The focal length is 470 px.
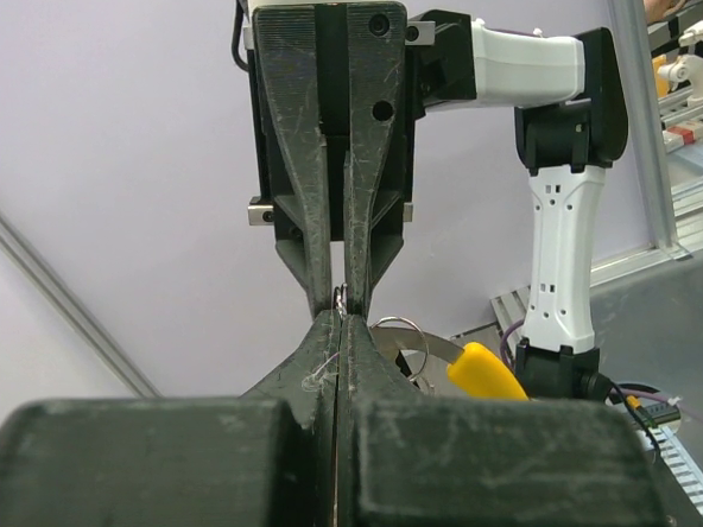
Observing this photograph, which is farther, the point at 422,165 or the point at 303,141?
the point at 422,165

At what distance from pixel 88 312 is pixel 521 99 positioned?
2.761ft

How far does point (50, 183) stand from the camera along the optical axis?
29.88 inches

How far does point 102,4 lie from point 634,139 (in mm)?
795

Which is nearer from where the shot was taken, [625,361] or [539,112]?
[539,112]

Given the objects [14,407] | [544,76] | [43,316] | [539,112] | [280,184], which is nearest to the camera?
[280,184]

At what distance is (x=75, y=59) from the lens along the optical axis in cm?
67.2

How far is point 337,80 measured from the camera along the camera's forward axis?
18.1cm

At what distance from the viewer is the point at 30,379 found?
0.750 m

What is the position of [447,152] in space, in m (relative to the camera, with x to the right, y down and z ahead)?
(0.148, -0.172, 0.726)

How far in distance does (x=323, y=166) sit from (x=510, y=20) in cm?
61.7

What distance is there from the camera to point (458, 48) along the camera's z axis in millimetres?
303

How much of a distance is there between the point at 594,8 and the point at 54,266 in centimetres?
96.7

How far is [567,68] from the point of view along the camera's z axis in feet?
1.377

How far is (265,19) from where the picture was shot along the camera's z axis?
171 millimetres

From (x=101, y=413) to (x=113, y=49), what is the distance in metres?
0.780

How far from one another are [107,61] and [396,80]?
66.2 centimetres

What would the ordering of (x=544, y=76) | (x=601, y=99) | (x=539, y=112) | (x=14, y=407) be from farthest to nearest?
(x=14, y=407) → (x=539, y=112) → (x=601, y=99) → (x=544, y=76)

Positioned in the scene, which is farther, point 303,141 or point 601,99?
point 601,99

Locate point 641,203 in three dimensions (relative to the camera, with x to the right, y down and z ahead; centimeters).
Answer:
(46.8, -9.7, 75.1)

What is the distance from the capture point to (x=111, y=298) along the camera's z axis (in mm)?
862

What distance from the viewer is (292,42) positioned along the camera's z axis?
17.4 cm

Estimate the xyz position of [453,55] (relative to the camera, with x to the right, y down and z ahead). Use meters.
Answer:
(0.065, -0.134, 0.301)
